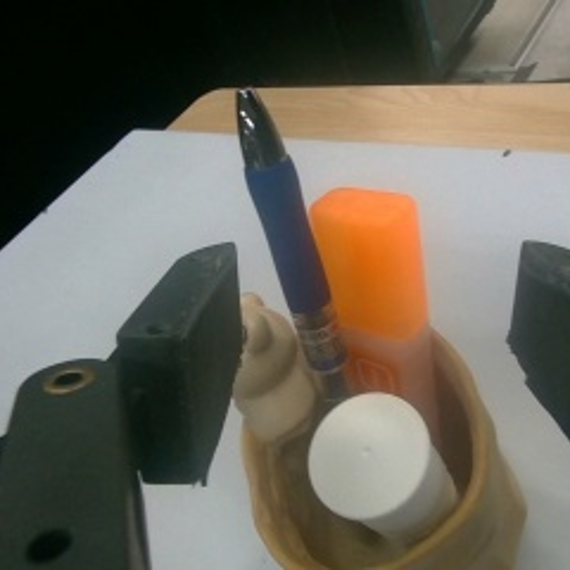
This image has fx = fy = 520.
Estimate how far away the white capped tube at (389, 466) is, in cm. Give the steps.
Real span ≈ 2.5 cm
Opposite edges: (322, 500), (430, 446)
Span in the image = √((430 − 322)² + (500 − 446)²) = 121 px
Depth = focal length × real span ÷ span in the image = 520 × 2.5 ÷ 121 = 10.7 cm
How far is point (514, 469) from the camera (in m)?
0.189
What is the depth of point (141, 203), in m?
0.426
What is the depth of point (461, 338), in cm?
23.4
